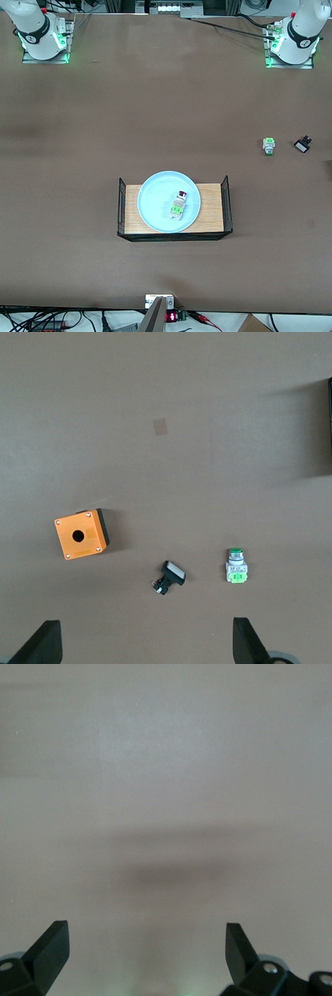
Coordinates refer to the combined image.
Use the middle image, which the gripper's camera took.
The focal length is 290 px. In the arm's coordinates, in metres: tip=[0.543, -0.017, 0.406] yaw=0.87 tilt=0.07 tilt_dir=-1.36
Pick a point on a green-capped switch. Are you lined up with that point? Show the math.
Green-capped switch: at (236, 566)
Where the gripper would land: (171, 517)
Gap right in the picture: about 0.125 m
Gap up in the picture: about -0.092 m
Picture right, in the arm's axes = (cos(yaw), sin(yaw)) = (cos(0.87), sin(0.87)) = (0.645, 0.764)
Picture up, in the arm's axes = (-sin(yaw), cos(yaw)) = (-0.764, 0.645)
Move = gap right * picture right + gap up * picture up = 0.125 * (0.645, 0.764) + (-0.092) * (-0.764, 0.645) = (0.151, 0.036) m
Target = tip + move = (0.543, -0.017) + (0.151, 0.036) = (0.694, 0.019) m
Length of the move = sqrt(0.151^2 + 0.036^2) = 0.155 m
Lined up (within 0.02 m)? 0.155 >= 0.02, so no
